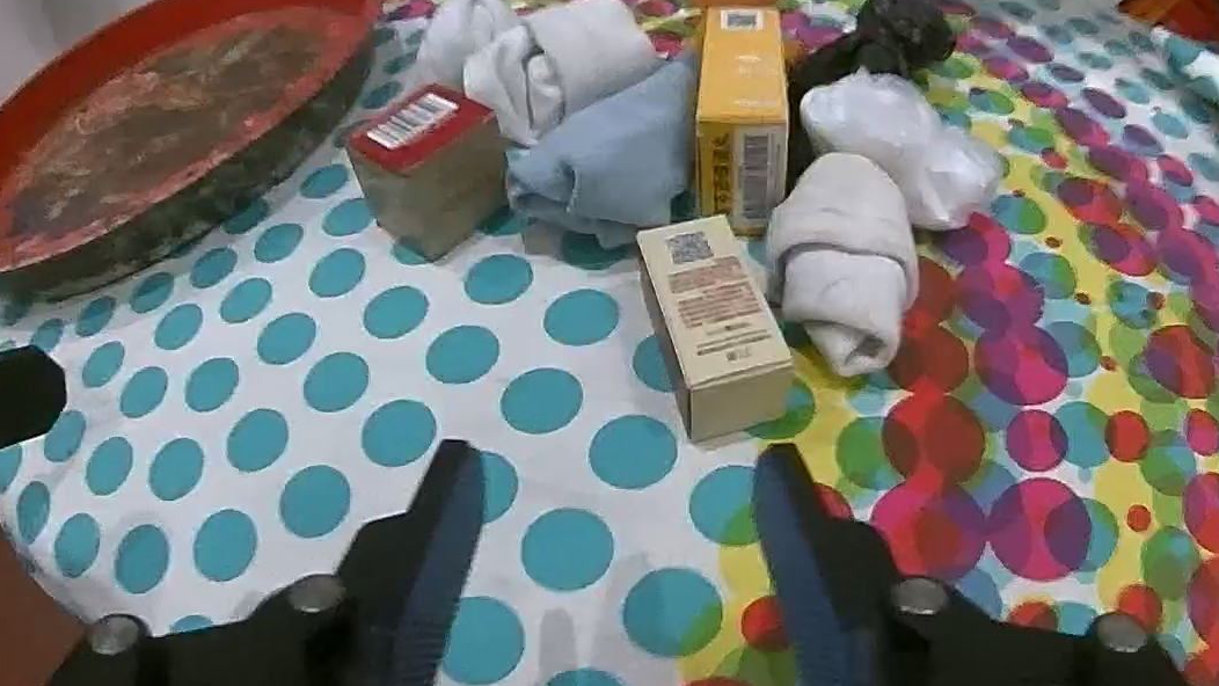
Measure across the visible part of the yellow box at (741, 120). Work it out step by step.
Actual span ≈ 2.9 cm
Endpoints: (697, 118), (787, 123)
Span in the image = √((787 - 697)² + (123 - 118)²) = 90 px
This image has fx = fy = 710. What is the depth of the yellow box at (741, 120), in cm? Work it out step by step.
Distance from the camera = focal length · actual span / span in the image = 710 · 2.9 / 90 = 22.9 cm
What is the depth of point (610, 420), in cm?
20.7
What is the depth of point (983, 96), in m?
0.312
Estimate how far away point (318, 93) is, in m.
0.312
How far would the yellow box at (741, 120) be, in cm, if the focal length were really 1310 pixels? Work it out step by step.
Distance from the camera = focal length · actual span / span in the image = 1310 · 2.9 / 90 = 42.2 cm
